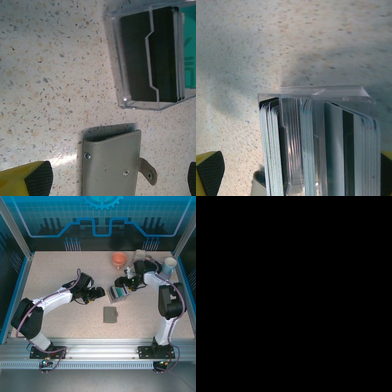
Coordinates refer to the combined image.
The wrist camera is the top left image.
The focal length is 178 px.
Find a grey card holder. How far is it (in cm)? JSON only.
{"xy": [109, 174], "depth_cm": 20.4}
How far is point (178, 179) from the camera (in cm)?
34.2
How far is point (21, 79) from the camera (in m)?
0.14
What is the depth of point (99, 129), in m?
0.20
